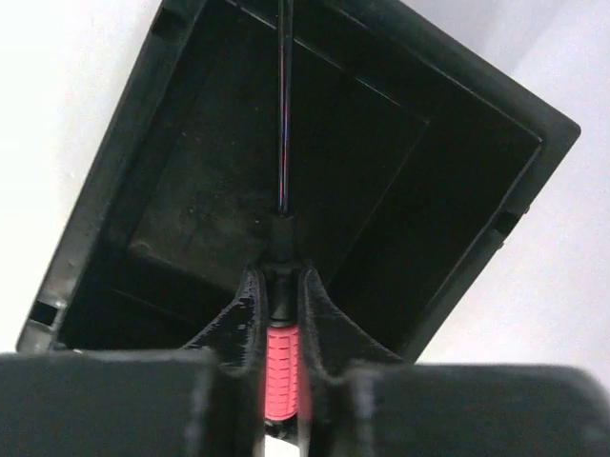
Farther one, the surface at (x=591, y=267) or the surface at (x=363, y=195)?
(A) the surface at (x=363, y=195) (B) the surface at (x=591, y=267)
(B) the surface at (x=591, y=267)
From where this photo was taken, how far away is the surface at (x=69, y=312)?
(A) 97 millimeters (B) 191 millimeters (C) 136 millimeters
(C) 136 millimeters
What distance separates the surface at (x=408, y=175) from the camera?
(A) 418 millimeters (B) 195 millimeters (C) 42 millimeters (D) 91 millimeters
(B) 195 millimeters
how far away is the surface at (x=577, y=422) from the surface at (x=591, y=267)
(A) 130 millimeters (B) 251 millimeters
(B) 251 millimeters
